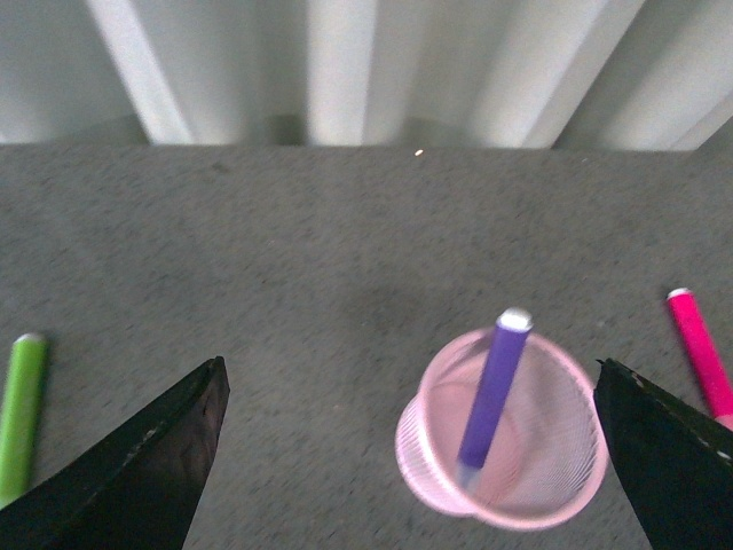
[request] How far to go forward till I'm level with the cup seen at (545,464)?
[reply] 8.2 centimetres in the pointing direction.
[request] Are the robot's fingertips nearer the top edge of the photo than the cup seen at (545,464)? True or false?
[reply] True.
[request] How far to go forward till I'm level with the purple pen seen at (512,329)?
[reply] 9.2 centimetres in the pointing direction.
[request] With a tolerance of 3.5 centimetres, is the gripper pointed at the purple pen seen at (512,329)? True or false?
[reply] false
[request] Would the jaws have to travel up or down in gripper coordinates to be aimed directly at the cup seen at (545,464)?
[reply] To aim directly at the cup seen at (545,464), the end effector must shift, in its own frame, down.
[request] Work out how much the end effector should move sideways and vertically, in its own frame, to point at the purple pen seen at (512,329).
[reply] Go 5.8 centimetres to the right and 5.3 centimetres down.
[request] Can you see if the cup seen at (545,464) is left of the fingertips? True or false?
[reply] false
